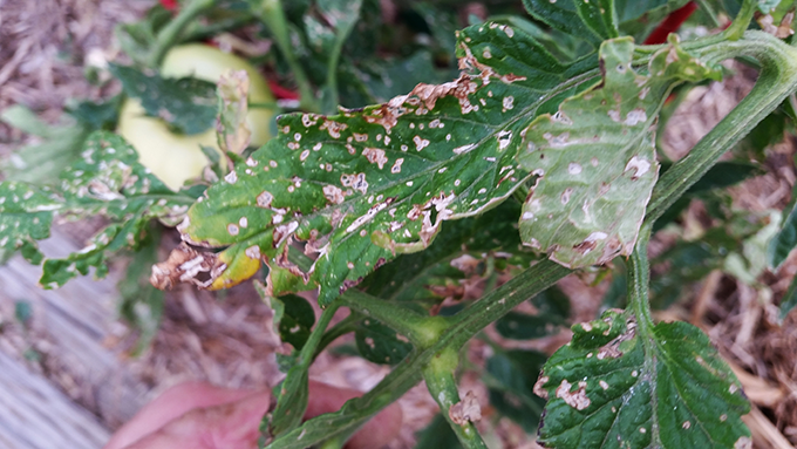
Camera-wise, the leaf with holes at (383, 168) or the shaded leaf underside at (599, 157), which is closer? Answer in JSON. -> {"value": "shaded leaf underside"}
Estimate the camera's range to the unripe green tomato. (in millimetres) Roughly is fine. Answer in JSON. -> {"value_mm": 328}
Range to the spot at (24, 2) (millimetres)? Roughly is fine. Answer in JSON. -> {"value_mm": 425}
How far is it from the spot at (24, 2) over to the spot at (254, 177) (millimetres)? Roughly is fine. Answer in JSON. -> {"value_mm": 347}
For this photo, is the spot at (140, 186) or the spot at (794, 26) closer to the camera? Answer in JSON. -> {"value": "spot at (794, 26)"}
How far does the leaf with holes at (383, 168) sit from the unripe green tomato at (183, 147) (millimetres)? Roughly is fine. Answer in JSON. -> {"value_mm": 188}
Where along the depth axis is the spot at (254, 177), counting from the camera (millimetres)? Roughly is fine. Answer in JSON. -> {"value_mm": 162}
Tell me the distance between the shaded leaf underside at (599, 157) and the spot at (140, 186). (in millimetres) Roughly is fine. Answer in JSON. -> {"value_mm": 145}
